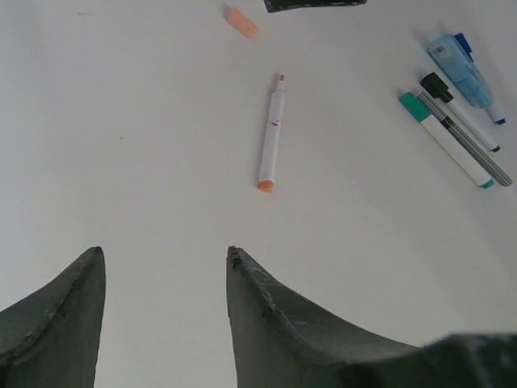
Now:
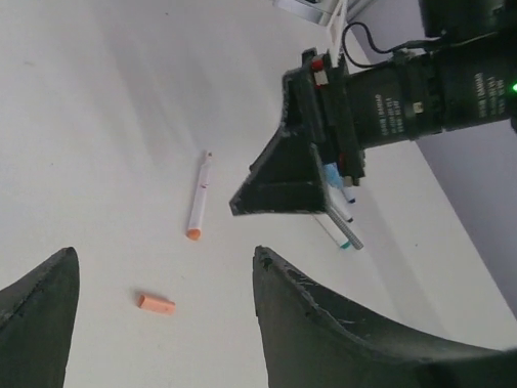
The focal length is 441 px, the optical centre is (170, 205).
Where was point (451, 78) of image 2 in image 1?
moved
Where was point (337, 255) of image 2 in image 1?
[474, 197]
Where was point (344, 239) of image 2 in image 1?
[485, 175]
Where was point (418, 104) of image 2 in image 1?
moved
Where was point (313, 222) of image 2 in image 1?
[440, 153]
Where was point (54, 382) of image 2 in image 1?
on the gripper
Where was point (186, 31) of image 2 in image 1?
out of view
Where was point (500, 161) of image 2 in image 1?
out of view
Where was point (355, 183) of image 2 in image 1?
moved
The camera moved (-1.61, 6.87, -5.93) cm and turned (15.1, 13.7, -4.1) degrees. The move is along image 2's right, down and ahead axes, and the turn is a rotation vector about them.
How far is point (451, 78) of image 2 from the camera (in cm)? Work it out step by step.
Same point in image 1: it moved, so can't triangulate
Depth by eye ≈ 27.0 cm
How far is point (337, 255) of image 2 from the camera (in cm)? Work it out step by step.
Same point in image 1: (474, 197)
Lens distortion: small
Without the rotation = (474, 197) rotated by (-15.1, -13.7, 4.1) degrees = (341, 326)
Disparity in y = 326 − 255 = 71 px
Pixels from centre = 326 − 205 = 121 px
Depth = (focal length × move down − pixels from centre × move ahead) / disparity = (441 × 6.87 − 121 × (-5.93)) / 71 = (3029.67 − (-717.53)) / 71 = 3747.2 / 71 = 52.8 cm
